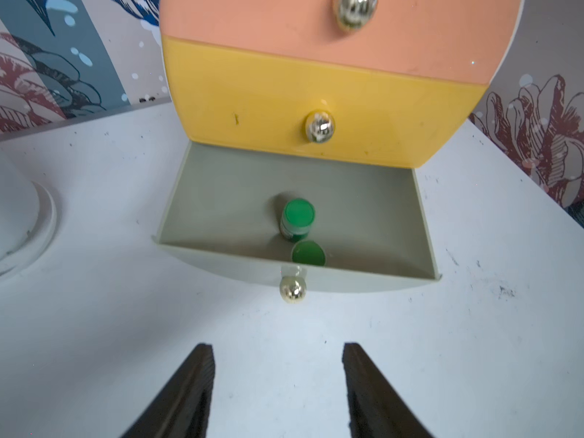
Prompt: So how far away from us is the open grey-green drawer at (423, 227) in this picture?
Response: It's 21.2 centimetres away.

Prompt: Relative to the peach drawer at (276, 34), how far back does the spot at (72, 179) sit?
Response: I'd say 14.0 centimetres.

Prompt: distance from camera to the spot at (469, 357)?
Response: 26.6 centimetres, roughly.

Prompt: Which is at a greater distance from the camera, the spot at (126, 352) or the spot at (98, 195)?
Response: the spot at (98, 195)

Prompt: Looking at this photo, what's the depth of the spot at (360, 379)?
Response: Depth: 7.8 centimetres.

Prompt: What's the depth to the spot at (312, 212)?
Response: Close to 24.6 centimetres.

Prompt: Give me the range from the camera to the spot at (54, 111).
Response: The depth is 33.1 centimetres.

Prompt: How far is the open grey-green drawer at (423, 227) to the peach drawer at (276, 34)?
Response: 17.5 centimetres or so.

